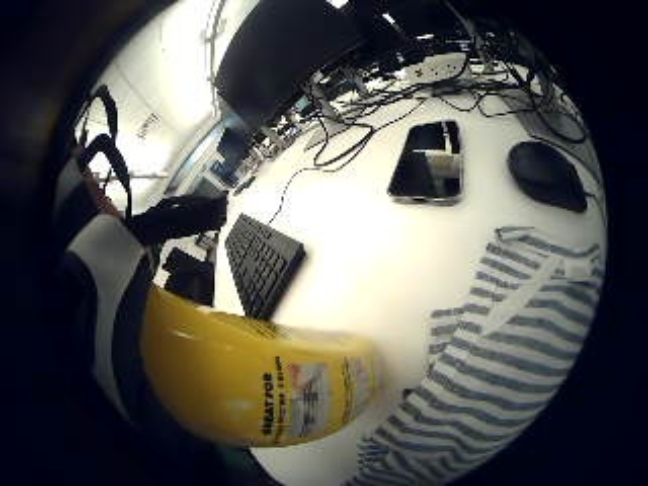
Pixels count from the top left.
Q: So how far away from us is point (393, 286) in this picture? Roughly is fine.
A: I'd say 10 centimeters.
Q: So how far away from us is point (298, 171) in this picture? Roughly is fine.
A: I'd say 36 centimeters.
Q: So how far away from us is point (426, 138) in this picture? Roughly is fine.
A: I'd say 14 centimeters.
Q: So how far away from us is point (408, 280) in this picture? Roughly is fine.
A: I'd say 10 centimeters.
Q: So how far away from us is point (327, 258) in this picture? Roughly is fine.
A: I'd say 16 centimeters.
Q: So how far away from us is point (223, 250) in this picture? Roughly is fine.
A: I'd say 40 centimeters.
